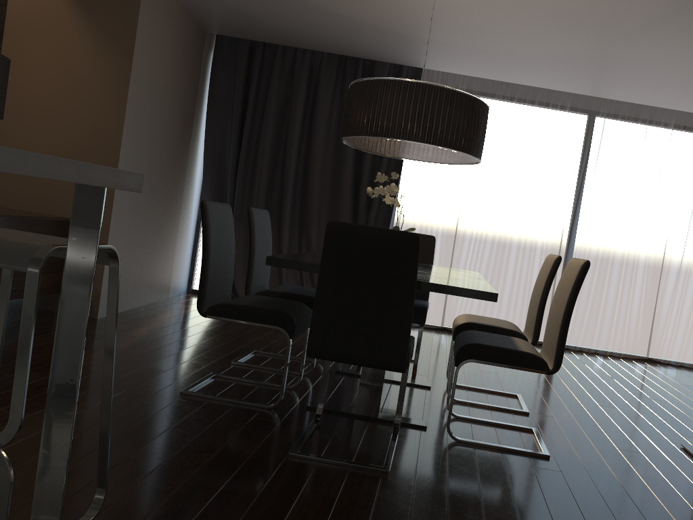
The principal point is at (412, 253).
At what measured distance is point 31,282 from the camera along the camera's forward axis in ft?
4.52

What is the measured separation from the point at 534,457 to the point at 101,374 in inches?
87.0

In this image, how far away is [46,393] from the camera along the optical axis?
2.67 metres

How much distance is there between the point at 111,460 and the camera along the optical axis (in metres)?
2.11

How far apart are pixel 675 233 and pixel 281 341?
4238mm

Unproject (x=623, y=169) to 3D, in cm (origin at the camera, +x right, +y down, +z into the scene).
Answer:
(219, -87, 615)

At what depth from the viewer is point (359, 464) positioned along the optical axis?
2.38 meters

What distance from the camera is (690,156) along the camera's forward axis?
618 centimetres

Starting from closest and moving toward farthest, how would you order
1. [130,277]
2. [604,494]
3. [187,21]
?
[604,494], [130,277], [187,21]

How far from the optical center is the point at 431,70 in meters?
6.05

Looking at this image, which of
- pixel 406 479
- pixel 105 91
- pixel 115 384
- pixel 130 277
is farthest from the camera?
pixel 130 277

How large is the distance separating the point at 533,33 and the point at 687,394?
313cm

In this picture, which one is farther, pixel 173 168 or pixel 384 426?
pixel 173 168

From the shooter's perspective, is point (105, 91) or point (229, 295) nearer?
point (229, 295)

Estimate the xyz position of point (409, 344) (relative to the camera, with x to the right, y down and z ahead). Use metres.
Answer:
(-0.01, 0.36, 2.37)

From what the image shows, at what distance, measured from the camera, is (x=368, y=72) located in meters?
5.89

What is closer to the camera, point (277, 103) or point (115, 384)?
point (115, 384)

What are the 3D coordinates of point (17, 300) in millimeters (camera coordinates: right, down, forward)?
(-2563, 304, 3865)

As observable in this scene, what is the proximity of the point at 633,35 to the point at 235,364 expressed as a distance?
336cm

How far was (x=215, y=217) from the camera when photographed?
3015 mm

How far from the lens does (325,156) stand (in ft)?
19.3

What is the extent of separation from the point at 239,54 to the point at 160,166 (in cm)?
150

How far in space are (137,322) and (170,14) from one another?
242cm
